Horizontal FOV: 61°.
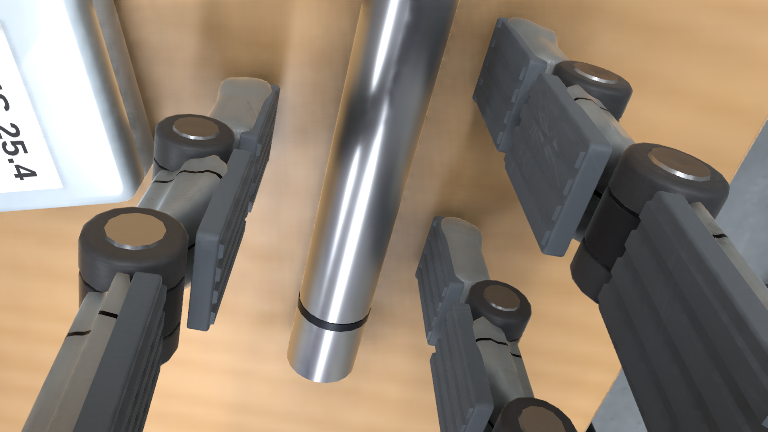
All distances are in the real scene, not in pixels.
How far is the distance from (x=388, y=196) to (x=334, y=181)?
0.52 inches

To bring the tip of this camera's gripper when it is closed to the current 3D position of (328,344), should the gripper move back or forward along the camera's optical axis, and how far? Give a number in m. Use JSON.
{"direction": "forward", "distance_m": 0.031}

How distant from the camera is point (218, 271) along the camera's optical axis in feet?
0.34

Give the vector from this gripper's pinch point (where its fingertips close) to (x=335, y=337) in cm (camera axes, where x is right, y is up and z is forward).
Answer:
(-0.9, -4.1, 2.9)

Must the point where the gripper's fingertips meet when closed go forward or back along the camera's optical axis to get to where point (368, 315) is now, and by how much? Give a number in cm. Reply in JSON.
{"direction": "forward", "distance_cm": 3.4}

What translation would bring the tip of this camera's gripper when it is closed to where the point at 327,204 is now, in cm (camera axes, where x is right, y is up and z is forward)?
(-0.9, -0.5, 1.3)

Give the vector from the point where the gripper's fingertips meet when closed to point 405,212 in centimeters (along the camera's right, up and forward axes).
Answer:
(1.0, -0.7, 3.3)

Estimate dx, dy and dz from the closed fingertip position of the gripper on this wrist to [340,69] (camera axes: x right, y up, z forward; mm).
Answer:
(-6, 27, 11)

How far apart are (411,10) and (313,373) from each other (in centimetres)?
10.3

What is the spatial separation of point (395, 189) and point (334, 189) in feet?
0.05

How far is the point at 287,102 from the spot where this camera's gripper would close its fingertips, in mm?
32

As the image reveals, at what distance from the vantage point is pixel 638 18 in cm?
15.3

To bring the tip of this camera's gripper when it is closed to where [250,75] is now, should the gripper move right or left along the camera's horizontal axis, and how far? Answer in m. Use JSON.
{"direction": "left", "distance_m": 0.028}

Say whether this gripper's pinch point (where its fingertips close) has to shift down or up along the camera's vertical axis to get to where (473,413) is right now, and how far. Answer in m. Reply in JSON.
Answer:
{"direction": "down", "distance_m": 0.045}

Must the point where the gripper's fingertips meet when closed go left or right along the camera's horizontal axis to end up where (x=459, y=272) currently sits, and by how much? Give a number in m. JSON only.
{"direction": "right", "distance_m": 0.022}

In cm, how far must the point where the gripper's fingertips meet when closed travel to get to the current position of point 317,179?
3.0

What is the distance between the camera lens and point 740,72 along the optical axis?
0.528 ft

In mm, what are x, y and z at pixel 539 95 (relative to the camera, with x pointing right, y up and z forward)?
(27, 21, 114)

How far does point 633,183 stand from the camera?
8.9 cm

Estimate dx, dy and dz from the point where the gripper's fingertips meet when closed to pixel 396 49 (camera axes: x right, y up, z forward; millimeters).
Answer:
(7, 26, -11)
